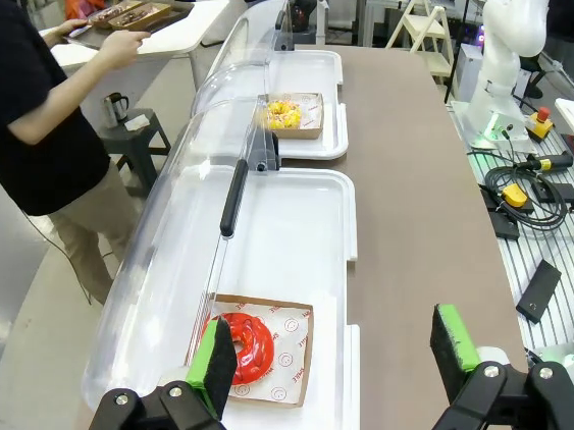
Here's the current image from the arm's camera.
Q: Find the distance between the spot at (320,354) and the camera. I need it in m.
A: 0.433m
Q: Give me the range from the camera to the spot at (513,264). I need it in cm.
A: 68.0cm
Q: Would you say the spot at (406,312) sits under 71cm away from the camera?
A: Yes
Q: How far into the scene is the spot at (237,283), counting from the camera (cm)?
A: 50.6cm
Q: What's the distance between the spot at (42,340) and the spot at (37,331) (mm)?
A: 64mm
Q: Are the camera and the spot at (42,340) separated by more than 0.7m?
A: Yes
